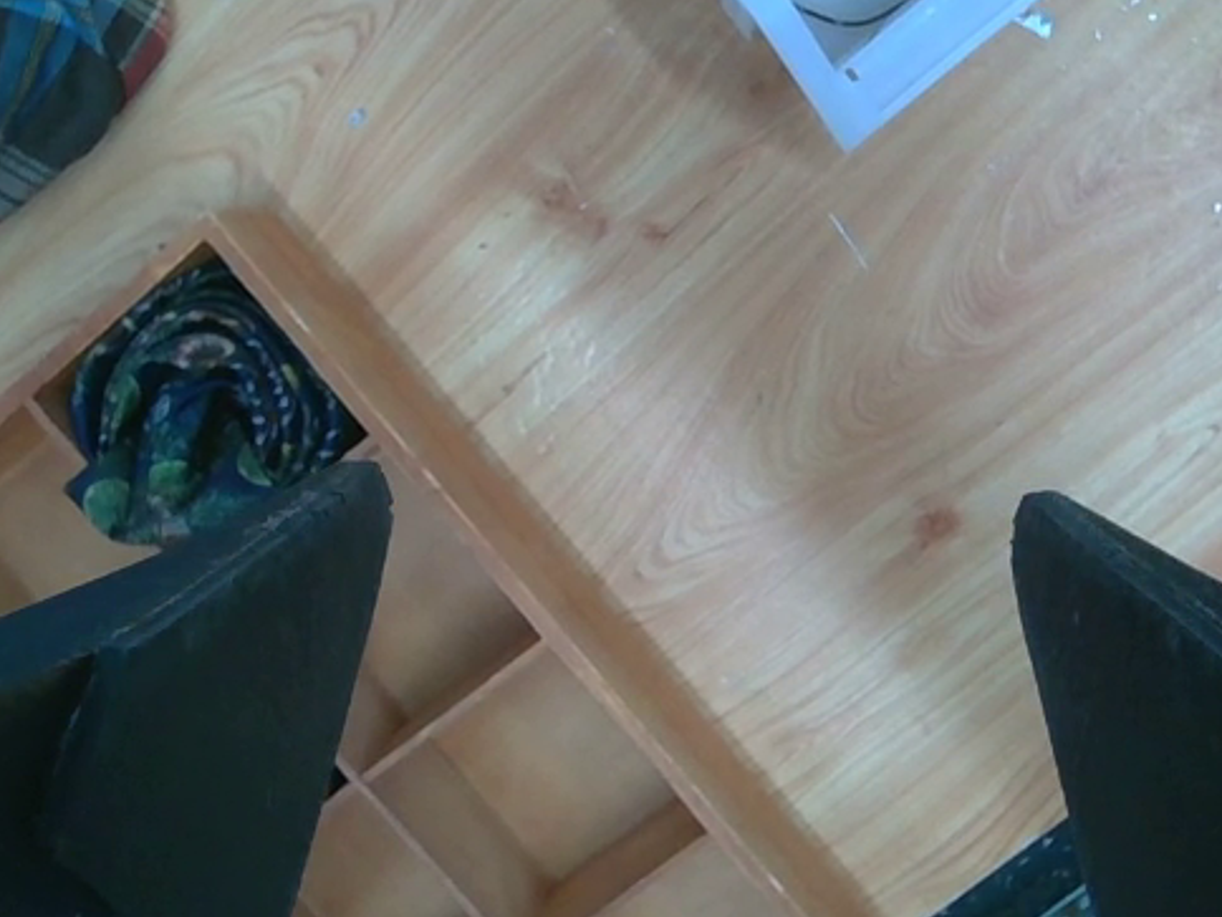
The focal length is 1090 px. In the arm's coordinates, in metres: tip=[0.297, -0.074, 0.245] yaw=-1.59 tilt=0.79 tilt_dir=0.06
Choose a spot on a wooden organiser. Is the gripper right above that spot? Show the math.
Wooden organiser: at (513, 842)
Spot straight below the gripper: (763, 357)
Gap right in the picture ≈ -0.088 m
Gap up in the picture ≈ -0.184 m
Picture right, in the arm's axes = (cos(yaw), sin(yaw)) = (cos(-1.59), sin(-1.59)) = (-0.019, -1.000)
Picture up, in the arm's axes = (-sin(yaw), cos(yaw)) = (1.000, -0.019)
Move = gap right * picture right + gap up * picture up = -0.088 * (-0.019, -1.000) + (-0.184) * (1.000, -0.019) = (-0.182, 0.091) m
New position = tip + move = (0.297, -0.074) + (-0.182, 0.091) = (0.115, 0.017) m
Length of the move = sqrt((-0.182)^2 + 0.091^2) = 0.203 m
Lined up (within 0.02 m)? 0.203 >= 0.02, so no
